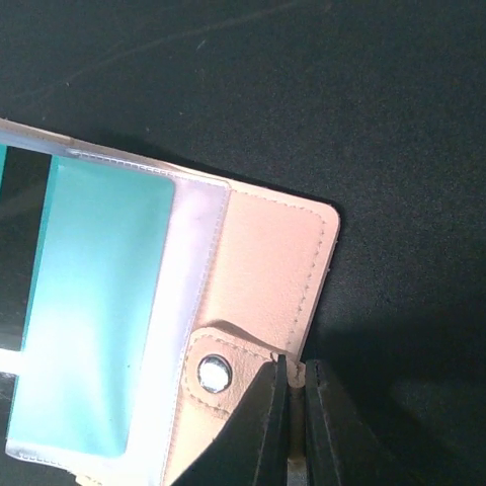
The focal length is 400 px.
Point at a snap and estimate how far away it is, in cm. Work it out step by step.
Location: (212, 373)
Opposite edges: (214, 355), (214, 393)
Size in the image = 393 - 355 = 38 px
Actual size ≈ 1.0 cm
Distance from the camera = focal length * actual size / size in the image = 400 * 1.0 / 38 = 10.5 cm
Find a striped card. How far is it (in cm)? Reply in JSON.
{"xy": [6, 254], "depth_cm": 11.5}
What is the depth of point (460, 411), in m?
0.088
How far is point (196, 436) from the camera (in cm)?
10.6
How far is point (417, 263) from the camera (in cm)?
9.3
